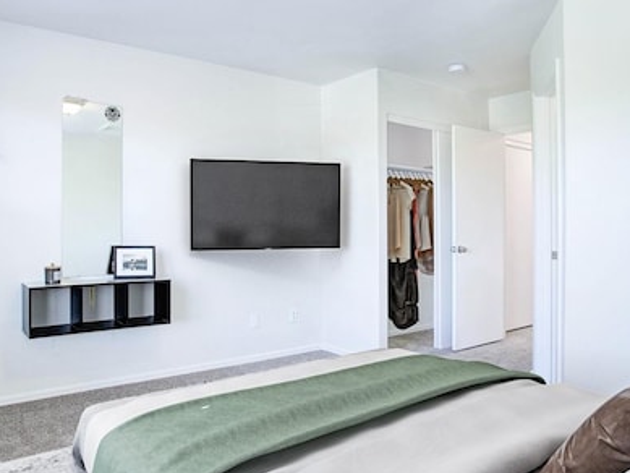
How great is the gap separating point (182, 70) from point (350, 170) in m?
1.65

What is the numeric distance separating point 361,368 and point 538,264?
7.30 ft

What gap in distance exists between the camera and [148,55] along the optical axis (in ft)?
12.5

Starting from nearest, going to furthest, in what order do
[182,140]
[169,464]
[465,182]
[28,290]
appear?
[169,464] < [28,290] < [182,140] < [465,182]

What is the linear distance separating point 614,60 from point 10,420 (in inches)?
158

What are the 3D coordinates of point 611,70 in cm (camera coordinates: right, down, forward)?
(162, -91, 277)

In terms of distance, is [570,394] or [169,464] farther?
[570,394]

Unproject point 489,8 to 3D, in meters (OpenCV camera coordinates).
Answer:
(1.08, -1.40, 3.10)

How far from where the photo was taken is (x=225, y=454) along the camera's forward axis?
123cm

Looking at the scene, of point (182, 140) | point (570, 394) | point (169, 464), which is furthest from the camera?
point (182, 140)

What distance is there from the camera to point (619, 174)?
2.75 metres

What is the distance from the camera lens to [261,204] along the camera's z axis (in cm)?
412

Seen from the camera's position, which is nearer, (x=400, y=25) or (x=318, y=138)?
(x=400, y=25)

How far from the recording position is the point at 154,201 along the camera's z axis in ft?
12.7

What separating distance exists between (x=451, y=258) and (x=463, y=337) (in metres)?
0.77

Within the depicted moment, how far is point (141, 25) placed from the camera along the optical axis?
3304 millimetres

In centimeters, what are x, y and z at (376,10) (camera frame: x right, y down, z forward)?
(38, -140, 311)

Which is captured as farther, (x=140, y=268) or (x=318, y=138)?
(x=318, y=138)

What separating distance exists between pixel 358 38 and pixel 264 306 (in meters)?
2.35

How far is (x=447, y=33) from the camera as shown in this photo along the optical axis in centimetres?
349

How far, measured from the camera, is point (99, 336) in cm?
363

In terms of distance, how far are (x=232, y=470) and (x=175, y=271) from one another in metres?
2.93

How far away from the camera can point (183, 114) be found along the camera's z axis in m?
4.00
